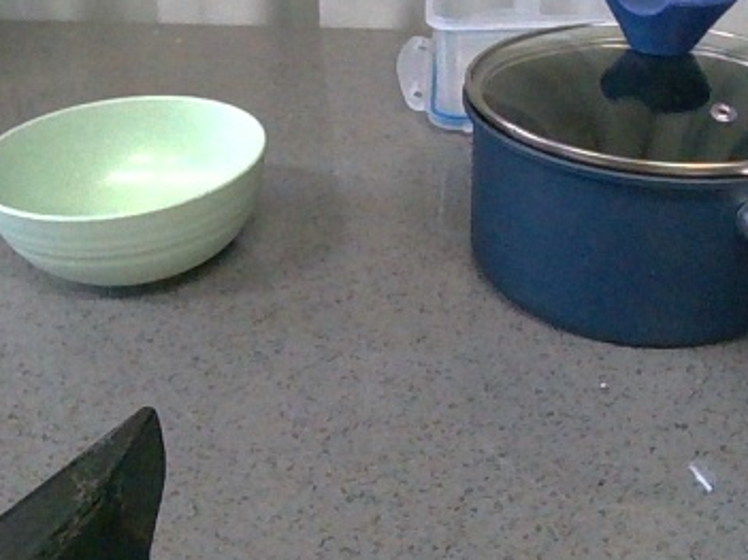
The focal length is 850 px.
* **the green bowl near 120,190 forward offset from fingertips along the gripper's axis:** 13.2 inches
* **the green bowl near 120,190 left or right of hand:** left
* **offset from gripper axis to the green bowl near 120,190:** left 6.9 inches, down 5.4 inches
